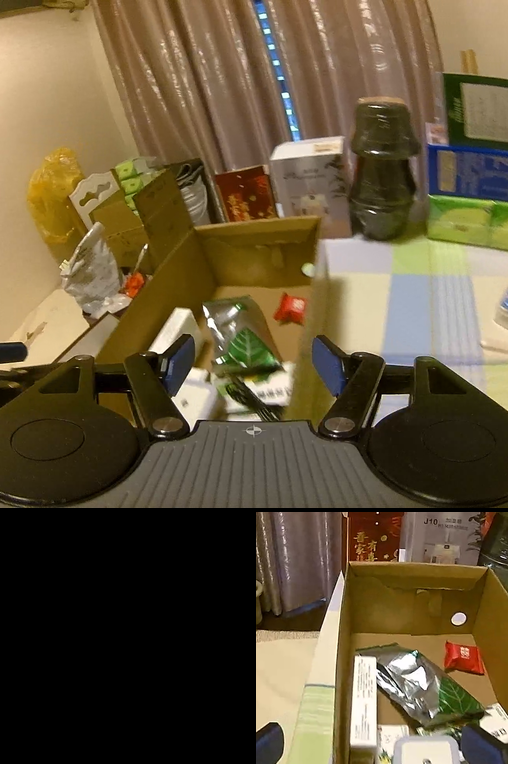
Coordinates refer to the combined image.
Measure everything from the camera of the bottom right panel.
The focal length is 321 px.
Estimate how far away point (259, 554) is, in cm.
155.4
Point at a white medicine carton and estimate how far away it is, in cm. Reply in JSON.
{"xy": [364, 703], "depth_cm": 32.3}
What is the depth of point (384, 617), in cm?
49.9
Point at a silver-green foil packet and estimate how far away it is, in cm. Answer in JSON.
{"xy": [422, 686], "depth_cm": 38.1}
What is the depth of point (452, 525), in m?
0.539
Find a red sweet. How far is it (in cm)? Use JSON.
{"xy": [464, 658], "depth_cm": 44.7}
